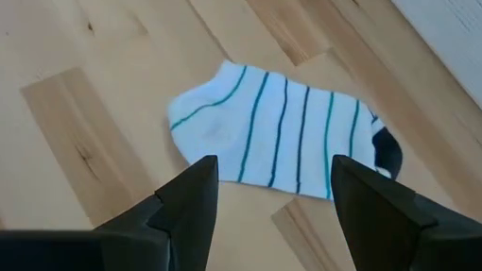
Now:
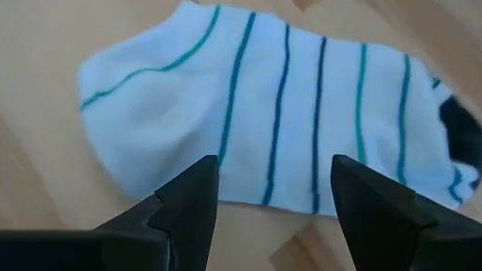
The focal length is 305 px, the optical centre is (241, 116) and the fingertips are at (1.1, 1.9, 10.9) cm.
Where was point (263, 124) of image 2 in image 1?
[270, 140]
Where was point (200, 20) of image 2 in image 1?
[235, 74]
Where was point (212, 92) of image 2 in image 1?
[241, 120]
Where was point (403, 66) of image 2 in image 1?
[354, 107]
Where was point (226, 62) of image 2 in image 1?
[249, 102]
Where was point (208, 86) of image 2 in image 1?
[239, 116]
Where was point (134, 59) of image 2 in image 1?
[199, 99]
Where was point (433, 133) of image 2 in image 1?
[368, 151]
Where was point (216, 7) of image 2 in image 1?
[244, 66]
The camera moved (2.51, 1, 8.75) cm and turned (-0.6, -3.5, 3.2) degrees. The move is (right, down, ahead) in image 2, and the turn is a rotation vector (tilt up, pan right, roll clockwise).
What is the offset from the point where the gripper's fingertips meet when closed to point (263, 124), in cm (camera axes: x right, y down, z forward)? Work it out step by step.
In image 1: (270, 140)
Lens distortion: small
Corrected for the turn = (270, 140) rotated by (0.6, 3.5, -3.2) degrees = (290, 135)
Disparity in x = 290 − 263 = 27 px
Pixels from centre = 290 − 241 = 49 px
Depth = (focal length × move right − pixels from centre × move ahead) / disparity = (305 × 2.51 − 49 × 8.75) / 27 = (765.55 − 428.75) / 27 = 336.8 / 27 = 12.5 cm
Right of the camera = (x − centre x) × depth / focal length = (263 − 241) × 12.5 / 305 = 0.9 cm
Down from the camera = (y − centre y) × depth / focal length = (124 − 116) × 12.5 / 305 = 0.3 cm
From the fingertips = (right, down, depth) − fingertips = (0.9, 0.3, 12.5) − (1.1, 1.9, 10.9) = (-0.2, -1.6, 1.6) cm
Is that point where the fingertips would close? no
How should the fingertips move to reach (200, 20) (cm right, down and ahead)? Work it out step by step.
In image 1: (235, 74)
Lens distortion: small
Corrected for the turn = (235, 74) rotated by (0.6, 3.5, -3.2) degrees = (251, 71)
Disparity in x = 251 − 200 = 51 px
Pixels from centre = 251 − 241 = 10 px
Depth = (focal length × move right − pixels from centre × move ahead) / disparity = (305 × 2.51 − 10 × 8.75) / 51 = (765.55 − 87.5) / 51 = 678.05 / 51 = 13.3 cm
Right of the camera = (x − centre x) × depth / focal length = (200 − 241) × 13.3 / 305 = -1.8 cm
Down from the camera = (y − centre y) × depth / focal length = (20 − 116) × 13.3 / 305 = -4.2 cm
From the fingertips = (right, down, depth) − fingertips = (-1.8, -4.2, 13.3) − (1.1, 1.9, 10.9) = (-2.9, -6.1, 2.4) cm
Is that point where the fingertips would close? no
